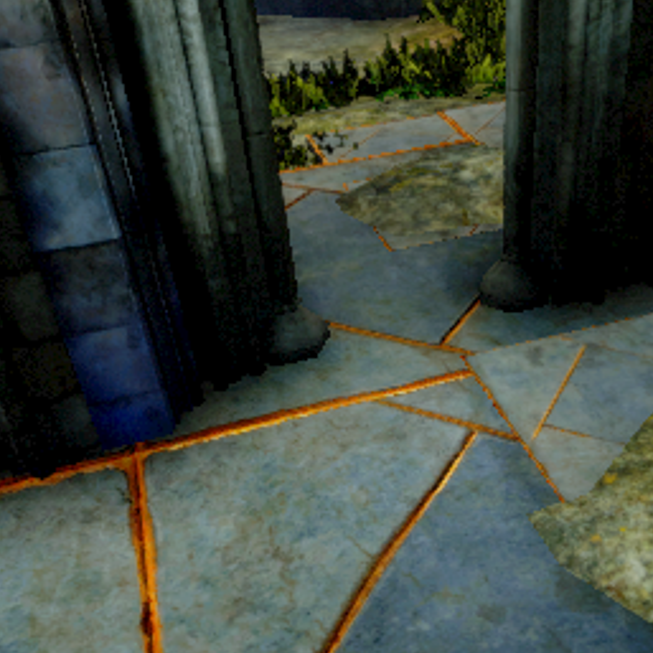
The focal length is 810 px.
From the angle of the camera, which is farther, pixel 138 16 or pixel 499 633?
pixel 138 16

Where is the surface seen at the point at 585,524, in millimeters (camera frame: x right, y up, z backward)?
(890, -678, -2669)

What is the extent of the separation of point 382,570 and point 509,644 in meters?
0.49

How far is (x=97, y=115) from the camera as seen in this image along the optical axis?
285 cm

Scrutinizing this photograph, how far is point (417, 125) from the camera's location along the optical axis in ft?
20.9

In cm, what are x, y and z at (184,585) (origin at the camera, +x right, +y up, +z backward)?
(-46, -87, -273)

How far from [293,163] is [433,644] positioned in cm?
443

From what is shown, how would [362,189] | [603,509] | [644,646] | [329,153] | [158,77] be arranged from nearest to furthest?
1. [644,646]
2. [603,509]
3. [158,77]
4. [362,189]
5. [329,153]

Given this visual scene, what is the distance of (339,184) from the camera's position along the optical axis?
5.49 meters

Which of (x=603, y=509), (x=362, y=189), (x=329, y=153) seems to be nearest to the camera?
(x=603, y=509)

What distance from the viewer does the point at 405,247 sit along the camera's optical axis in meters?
4.62

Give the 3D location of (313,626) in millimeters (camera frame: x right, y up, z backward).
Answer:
(-30, -943, -2516)

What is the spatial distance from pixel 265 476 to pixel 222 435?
0.33 meters

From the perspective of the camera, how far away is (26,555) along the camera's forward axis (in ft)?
9.64

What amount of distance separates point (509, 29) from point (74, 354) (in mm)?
2168

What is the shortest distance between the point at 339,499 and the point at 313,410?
1.81 feet

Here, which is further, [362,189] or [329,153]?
[329,153]

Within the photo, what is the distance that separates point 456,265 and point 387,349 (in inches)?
33.8

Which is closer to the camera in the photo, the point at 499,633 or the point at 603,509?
the point at 499,633

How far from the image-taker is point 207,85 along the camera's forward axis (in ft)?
9.97

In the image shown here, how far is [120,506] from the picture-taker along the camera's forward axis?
10.1 feet

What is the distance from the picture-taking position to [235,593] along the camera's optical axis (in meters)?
2.67

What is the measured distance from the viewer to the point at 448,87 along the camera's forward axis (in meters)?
7.56
